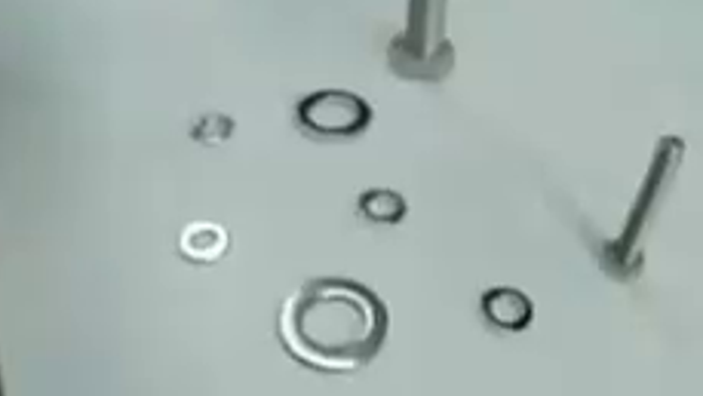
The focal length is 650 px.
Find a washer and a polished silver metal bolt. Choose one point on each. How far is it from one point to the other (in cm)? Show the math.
Washer: pixel (311, 351), depth ~ 20.8 cm
Polished silver metal bolt: pixel (422, 50), depth ~ 31.1 cm
Gap in the image plane ~ 13.2 cm
Depth gap = 31.1 - 20.8 = 10.3 cm
Straight-line distance = sqrt(gap in the image plane**2 + depth gap**2) = sqrt(13.2**2 + 10.3**2) = 16.7 cm
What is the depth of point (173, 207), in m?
0.260
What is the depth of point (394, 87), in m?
0.314
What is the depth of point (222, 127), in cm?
29.7
